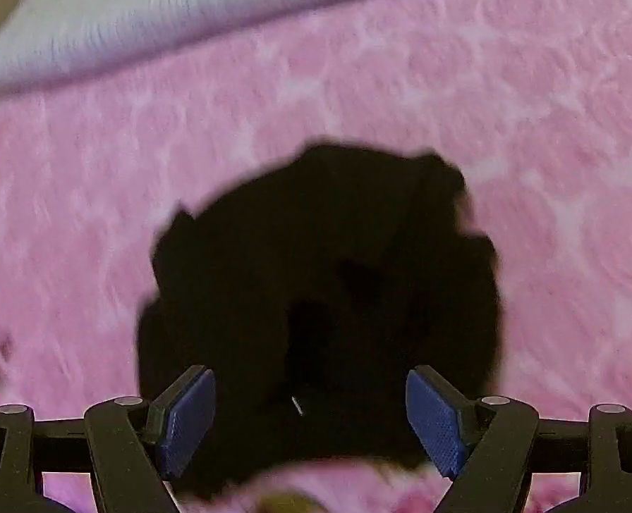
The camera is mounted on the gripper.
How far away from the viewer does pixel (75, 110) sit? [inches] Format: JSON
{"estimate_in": 40.5}
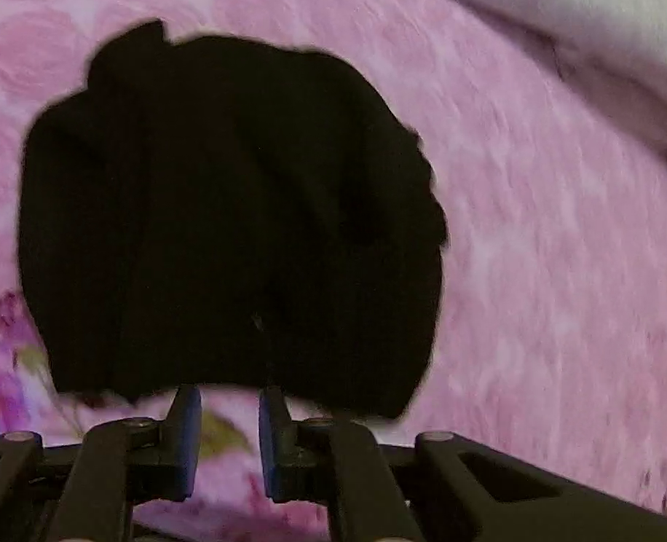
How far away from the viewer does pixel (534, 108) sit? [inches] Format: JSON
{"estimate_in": 34.1}
